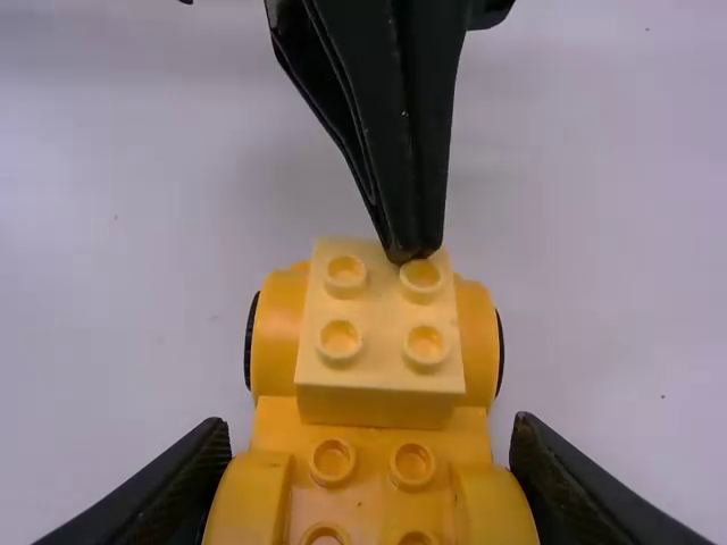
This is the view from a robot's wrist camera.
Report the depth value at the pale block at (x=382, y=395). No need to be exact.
Maybe 8 centimeters.
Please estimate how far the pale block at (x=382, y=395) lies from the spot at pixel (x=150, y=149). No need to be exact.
Close to 17 centimeters.
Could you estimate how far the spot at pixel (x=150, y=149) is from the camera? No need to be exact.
Maybe 19 centimeters.
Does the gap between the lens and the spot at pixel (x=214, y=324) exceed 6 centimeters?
Yes
